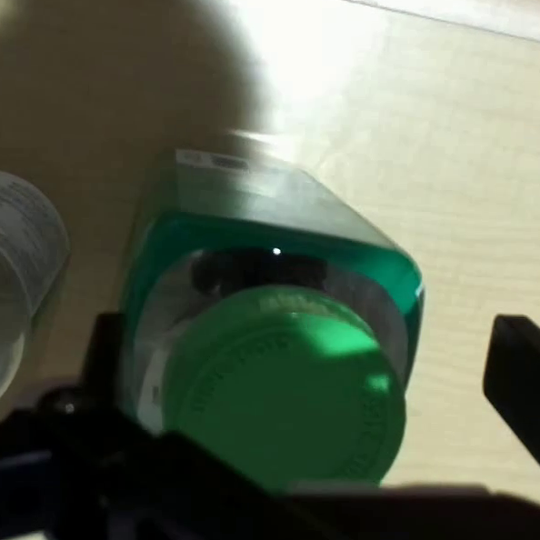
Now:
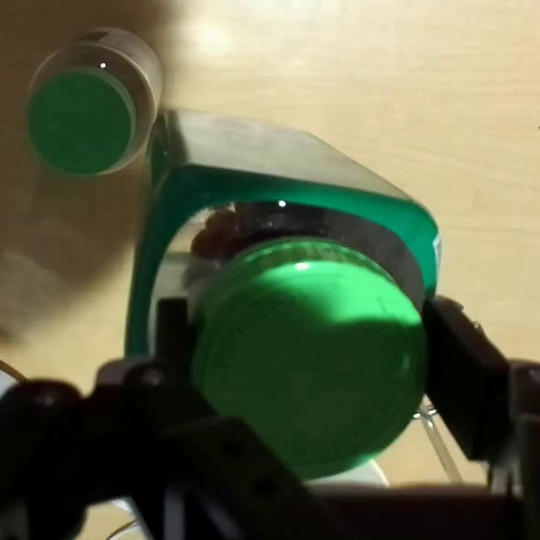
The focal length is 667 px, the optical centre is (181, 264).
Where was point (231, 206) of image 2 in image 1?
moved
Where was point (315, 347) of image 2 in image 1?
moved
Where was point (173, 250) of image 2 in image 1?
moved
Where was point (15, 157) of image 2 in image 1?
out of view
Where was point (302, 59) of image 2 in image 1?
hidden
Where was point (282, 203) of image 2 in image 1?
moved
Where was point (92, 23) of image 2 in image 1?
out of view
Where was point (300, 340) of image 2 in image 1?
moved
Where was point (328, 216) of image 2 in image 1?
moved
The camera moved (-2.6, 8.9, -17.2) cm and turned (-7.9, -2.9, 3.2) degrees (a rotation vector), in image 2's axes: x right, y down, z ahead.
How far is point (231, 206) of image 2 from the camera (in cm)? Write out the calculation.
In image 1: it moved, so can't triangulate
Depth: about 18.0 cm
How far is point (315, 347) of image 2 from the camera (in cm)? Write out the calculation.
In image 1: it moved, so can't triangulate
Depth: about 14.9 cm
